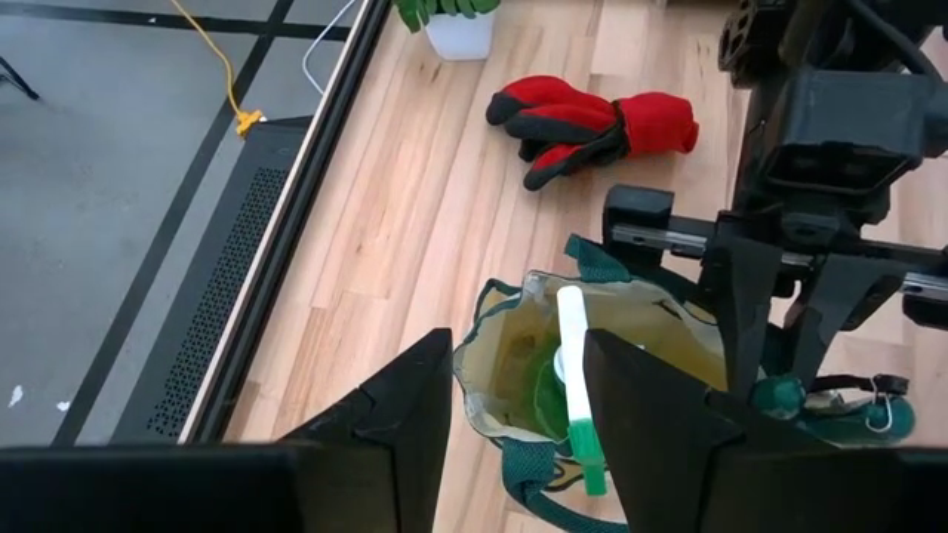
how far do the fingers have to go forward to get to the bag at (514, 401)
Use meters.
0.114 m
Please tell me if, in the camera image, the end effector must shift up or down to be aimed at the bag at (514, 401).
Down
